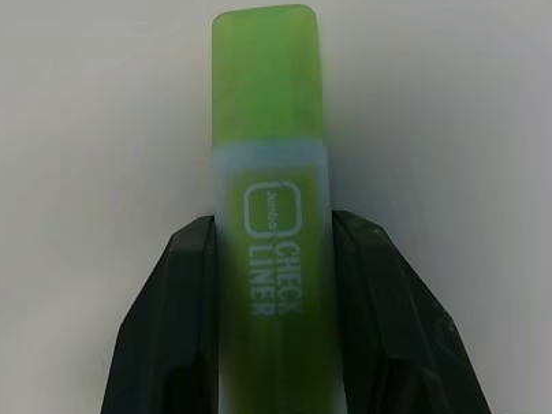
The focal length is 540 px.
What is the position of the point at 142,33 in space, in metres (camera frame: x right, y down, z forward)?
(-0.039, -0.050, 0.154)

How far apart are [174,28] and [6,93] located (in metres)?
0.055

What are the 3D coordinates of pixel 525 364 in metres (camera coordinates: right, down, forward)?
(0.054, 0.034, 0.120)

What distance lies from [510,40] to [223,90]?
0.241 feet

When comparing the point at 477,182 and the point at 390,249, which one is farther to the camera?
the point at 477,182

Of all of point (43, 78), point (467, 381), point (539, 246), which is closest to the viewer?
point (467, 381)

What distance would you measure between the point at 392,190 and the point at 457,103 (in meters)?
0.027

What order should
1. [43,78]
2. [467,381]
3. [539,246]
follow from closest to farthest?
[467,381], [539,246], [43,78]

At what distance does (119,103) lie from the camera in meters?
0.150

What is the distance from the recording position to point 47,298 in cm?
14.1

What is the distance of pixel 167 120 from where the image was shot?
0.480 ft

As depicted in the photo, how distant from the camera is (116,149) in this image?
14.7 cm

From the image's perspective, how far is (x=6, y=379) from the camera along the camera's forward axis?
13.8 centimetres

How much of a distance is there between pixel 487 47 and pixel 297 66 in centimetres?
5.2

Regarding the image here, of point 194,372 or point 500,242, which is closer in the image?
point 194,372

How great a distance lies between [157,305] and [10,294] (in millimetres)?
76

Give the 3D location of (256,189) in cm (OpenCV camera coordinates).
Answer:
(-0.4, -0.4, 10.9)

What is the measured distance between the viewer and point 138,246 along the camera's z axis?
14.0 centimetres

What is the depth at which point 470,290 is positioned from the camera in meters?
0.125

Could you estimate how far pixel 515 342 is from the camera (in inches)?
4.77

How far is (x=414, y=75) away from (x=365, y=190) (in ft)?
0.104

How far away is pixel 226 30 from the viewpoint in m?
0.116
